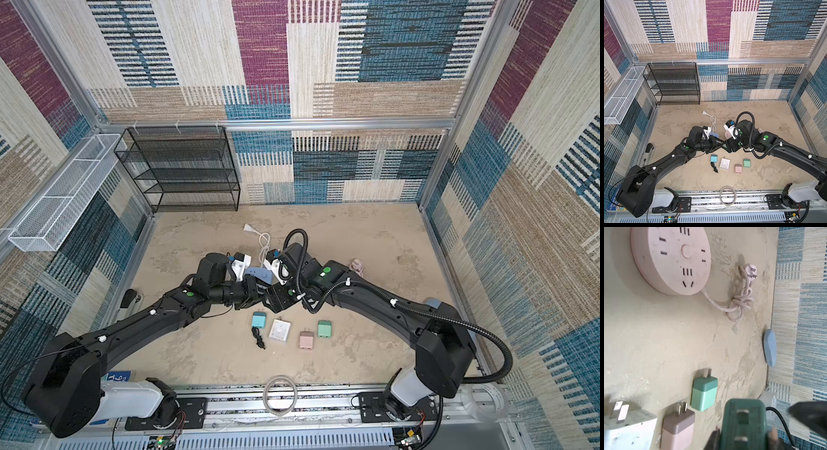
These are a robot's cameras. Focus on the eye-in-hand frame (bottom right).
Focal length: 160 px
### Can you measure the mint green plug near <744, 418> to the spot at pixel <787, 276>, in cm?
about 65.8 cm

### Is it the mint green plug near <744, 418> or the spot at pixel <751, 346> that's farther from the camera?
the spot at pixel <751, 346>

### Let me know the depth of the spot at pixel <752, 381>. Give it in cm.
about 56.3 cm

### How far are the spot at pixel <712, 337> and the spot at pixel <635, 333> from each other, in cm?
about 14.7 cm

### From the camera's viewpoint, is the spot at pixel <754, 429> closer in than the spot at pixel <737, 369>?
yes

